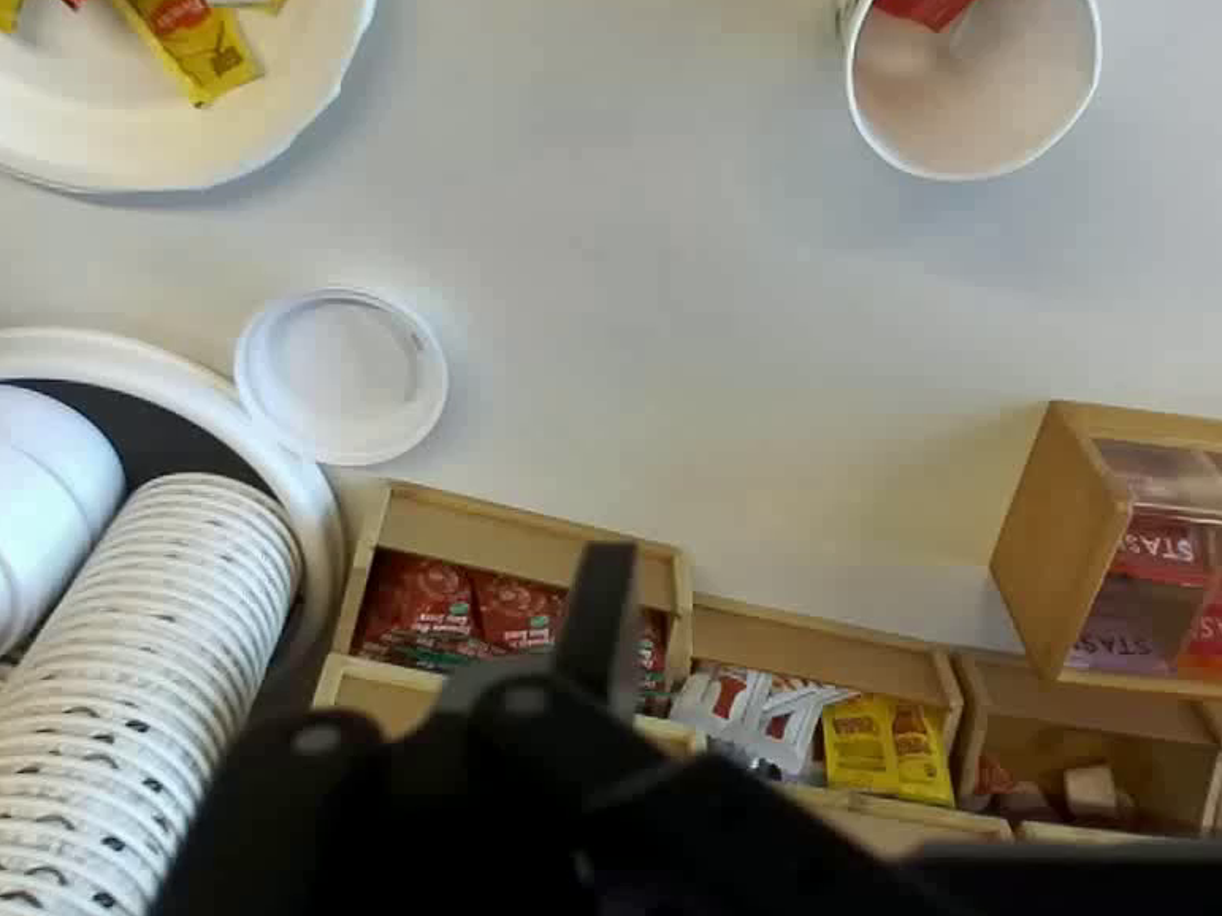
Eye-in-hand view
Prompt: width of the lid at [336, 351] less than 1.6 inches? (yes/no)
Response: No.

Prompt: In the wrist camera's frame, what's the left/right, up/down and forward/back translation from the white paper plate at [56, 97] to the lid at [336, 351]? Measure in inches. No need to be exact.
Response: 4 inches to the right; 4 inches down; 3 inches forward.

